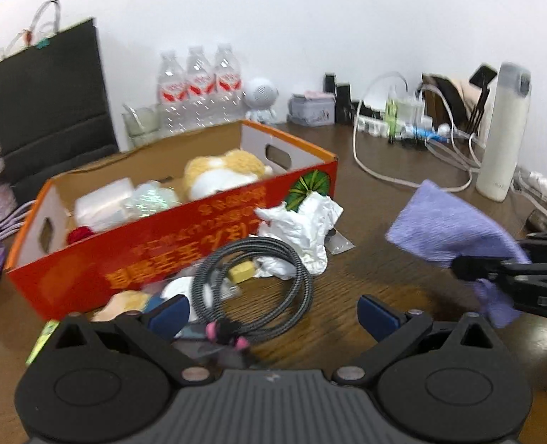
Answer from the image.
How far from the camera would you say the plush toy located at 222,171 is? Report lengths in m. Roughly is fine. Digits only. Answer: 0.28
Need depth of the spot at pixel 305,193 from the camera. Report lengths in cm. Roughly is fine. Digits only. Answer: 26
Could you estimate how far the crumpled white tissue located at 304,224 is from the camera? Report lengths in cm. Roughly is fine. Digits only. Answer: 20
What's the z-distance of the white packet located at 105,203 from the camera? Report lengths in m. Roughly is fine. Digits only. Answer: 0.28
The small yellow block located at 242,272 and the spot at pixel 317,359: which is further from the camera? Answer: small yellow block located at 242,272
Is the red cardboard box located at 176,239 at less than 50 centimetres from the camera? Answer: Yes
